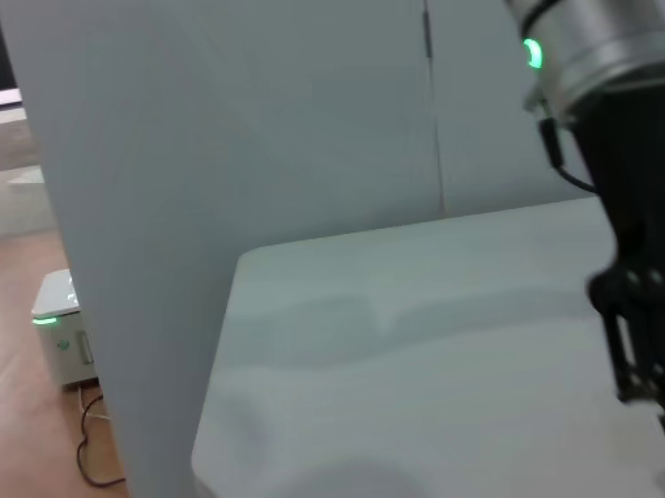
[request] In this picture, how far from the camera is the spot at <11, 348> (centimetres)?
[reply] Approx. 230.6 centimetres.
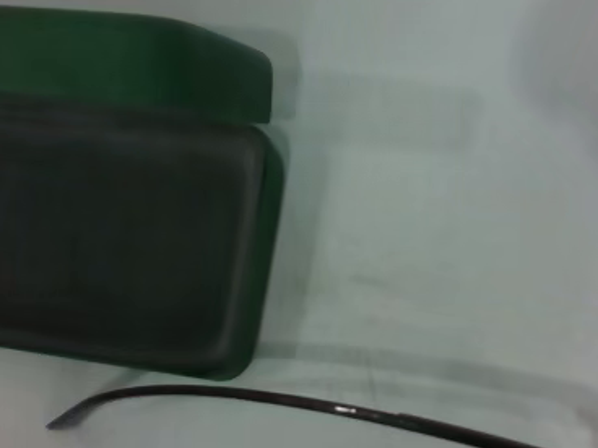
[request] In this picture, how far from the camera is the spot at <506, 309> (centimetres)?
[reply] Approx. 25.1 centimetres.
